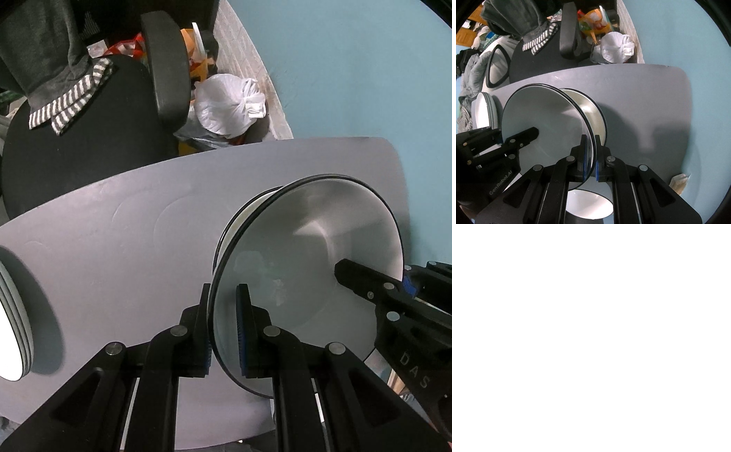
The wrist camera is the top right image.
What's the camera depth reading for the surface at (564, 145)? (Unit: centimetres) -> 13.9 centimeters
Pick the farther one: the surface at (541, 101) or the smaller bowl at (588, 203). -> the smaller bowl at (588, 203)
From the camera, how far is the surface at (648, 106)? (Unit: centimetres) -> 16.5 centimeters
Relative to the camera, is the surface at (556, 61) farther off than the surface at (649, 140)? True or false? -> true
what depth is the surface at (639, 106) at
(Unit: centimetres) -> 16.9 centimeters
